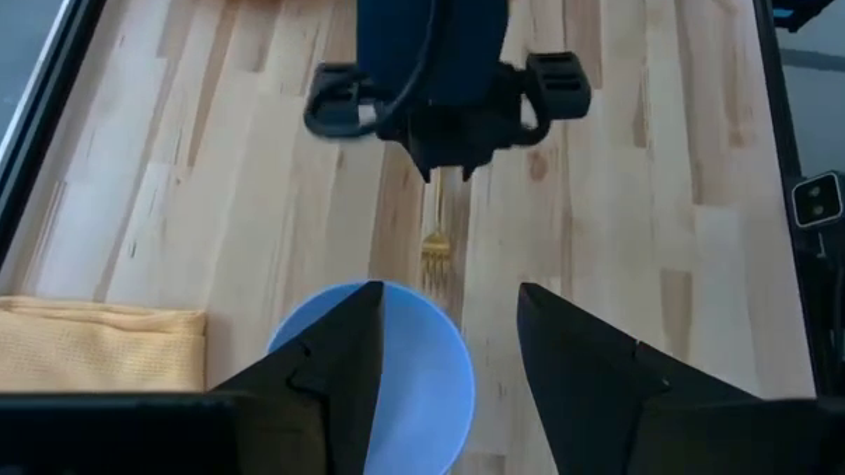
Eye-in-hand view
Could you tell me how far to the left or right the bowl @ (x=425, y=395) is from the fingers (inches)?
Left by 0.2 inches
Looking down from my wrist, is the yellow cloth @ (x=48, y=346) off to my left? (yes/no)
Yes
How far are the fingers' ends from the gold fork @ (x=435, y=245) (inches)?
12.3 inches
